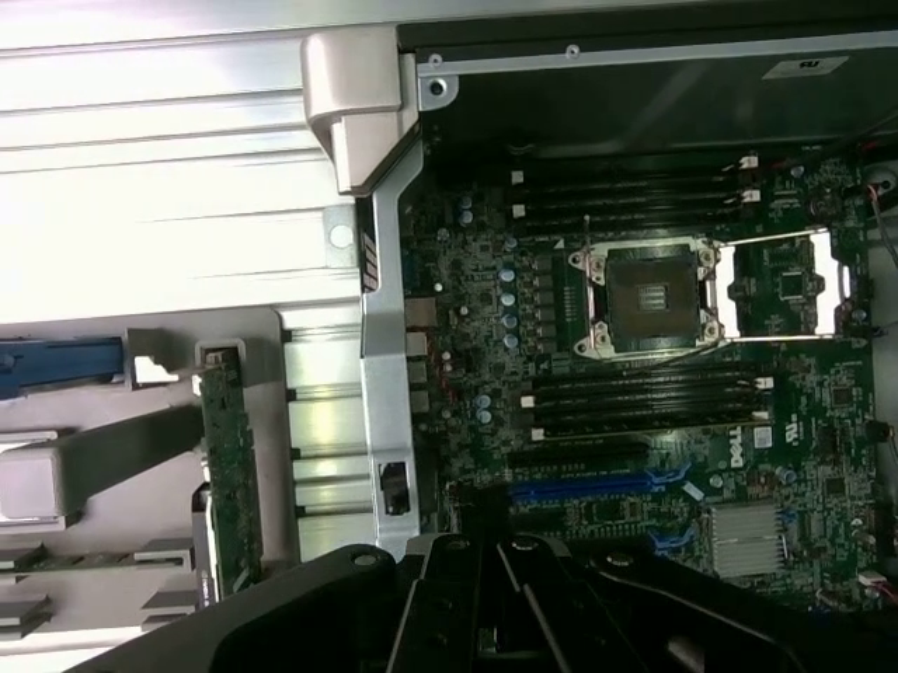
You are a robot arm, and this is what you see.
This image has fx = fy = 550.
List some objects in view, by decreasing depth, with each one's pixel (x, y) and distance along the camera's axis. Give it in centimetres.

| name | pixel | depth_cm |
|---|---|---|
| green circuit board | [751, 463] | 35.4 |
| silver heatsink | [747, 539] | 34.8 |
| green circuit board | [230, 457] | 31.2 |
| silver metal computer case | [731, 75] | 24.1 |

